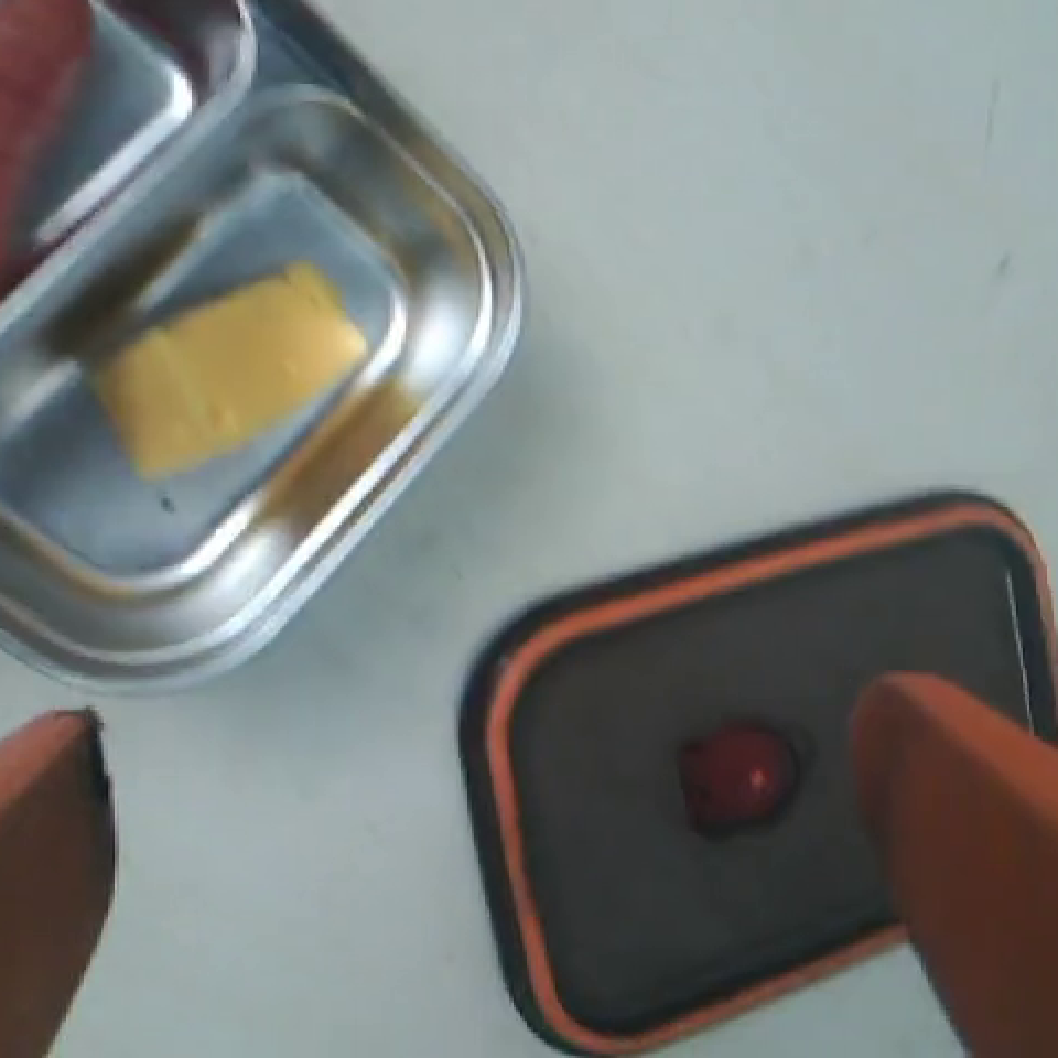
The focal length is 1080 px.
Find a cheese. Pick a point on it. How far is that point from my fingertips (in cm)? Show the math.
Where the fingertips would meet: at (502, 788), depth ≈ 12.0 cm
Cheese: at (223, 373), depth ≈ 27.3 cm
Forward = object depth − fingertip depth = 27.3 − 12.0 = 15.3 cm
Right of the fingertips ≈ -6.8 cm
Down from the fingertips ≈ -6.1 cm
Straight-line distance = √(forward² + right² + down²) = √(15.3² + (-6.8)² + (-6.1)²) = 17.8 cm
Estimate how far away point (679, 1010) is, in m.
0.352
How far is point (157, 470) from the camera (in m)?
0.281
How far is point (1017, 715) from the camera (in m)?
0.395
